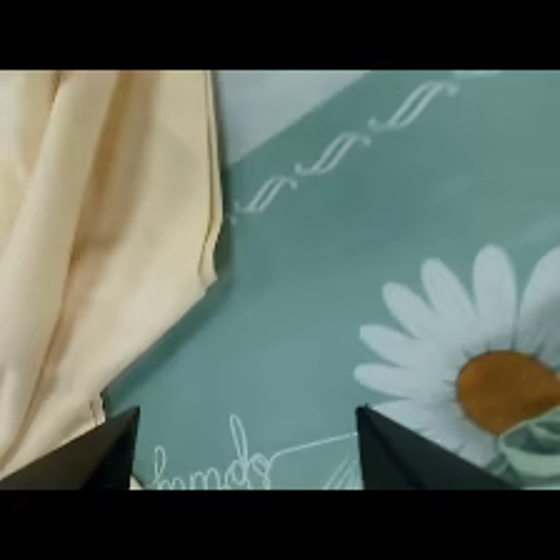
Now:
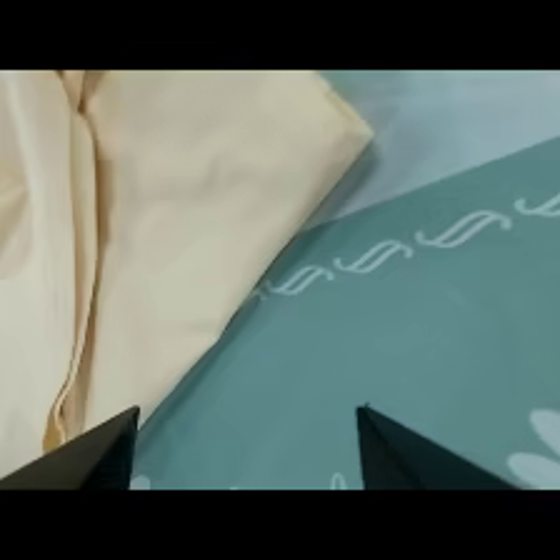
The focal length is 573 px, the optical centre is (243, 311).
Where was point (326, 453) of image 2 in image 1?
[215, 412]
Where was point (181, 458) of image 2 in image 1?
hidden
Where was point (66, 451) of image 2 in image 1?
on the gripper
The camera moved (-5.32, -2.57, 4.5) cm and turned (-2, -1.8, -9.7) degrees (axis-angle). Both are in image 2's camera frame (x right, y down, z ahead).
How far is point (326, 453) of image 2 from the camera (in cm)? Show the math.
Same point in image 1: (215, 412)
Lens distortion: small
With the camera's turn undone = (215, 412) rotated by (2, 1.8, 9.7) degrees = (218, 387)
Parallax in x = 218 - 326 = -108 px
Pixels from centre = 218 - 243 = -25 px
Depth = (focal length * move right - pixels from centre * move ahead) / parallax = (573 * (-5.32) - (-25) * 4.5) / (-108) = (-3048.36 - (-112.5)) / (-108) = -2935.86 / (-108) = 27.2 cm
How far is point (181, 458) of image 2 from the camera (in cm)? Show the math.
Same point in image 1: hidden, so can't triangulate
Estimated depth ≈ 33.3 cm
